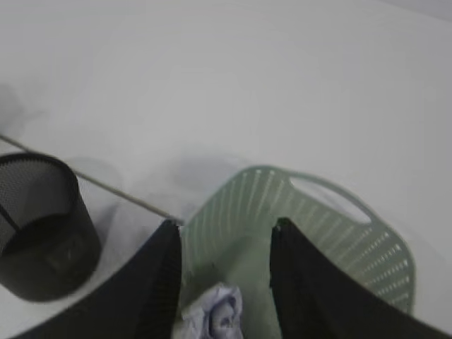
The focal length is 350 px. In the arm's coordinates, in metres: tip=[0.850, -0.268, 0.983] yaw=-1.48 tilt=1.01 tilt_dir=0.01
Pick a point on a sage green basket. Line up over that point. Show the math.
Sage green basket: at (227, 238)
Spot straight below the gripper: (194, 308)
Offset right in the picture ≈ 0.030 m
Offset up in the picture ≈ 0.068 m
Picture right, in the arm's axes = (cos(yaw), sin(yaw)) = (cos(-1.48), sin(-1.48)) = (0.091, -0.996)
Picture up, in the arm's axes = (-sin(yaw), cos(yaw)) = (0.996, 0.091)
Move = offset right × picture right + offset up × picture up = 0.030 × (0.091, -0.996) + 0.068 × (0.996, 0.091) = (0.070, -0.024) m
Goal = tip + move = (0.850, -0.268) + (0.070, -0.024) = (0.920, -0.292) m
Distance to move = √(0.070² + (-0.024)²) = 0.074 m
Already lined up (within 0.02 m)? 0.074 ≥ 0.02, so no
